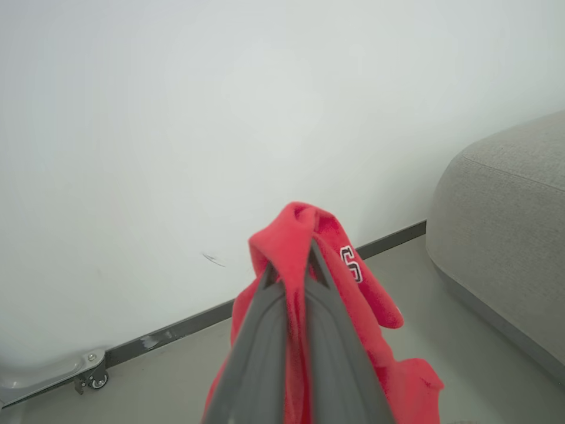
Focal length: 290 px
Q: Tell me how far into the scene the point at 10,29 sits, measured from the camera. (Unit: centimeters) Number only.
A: 39.2
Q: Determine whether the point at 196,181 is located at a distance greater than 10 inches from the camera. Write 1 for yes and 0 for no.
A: 1
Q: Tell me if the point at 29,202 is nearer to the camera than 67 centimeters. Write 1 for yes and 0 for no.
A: 1
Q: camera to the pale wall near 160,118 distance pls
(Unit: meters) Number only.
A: 0.498
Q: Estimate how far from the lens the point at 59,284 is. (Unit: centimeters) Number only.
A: 56.4
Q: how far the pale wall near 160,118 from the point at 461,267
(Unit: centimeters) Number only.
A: 58.3
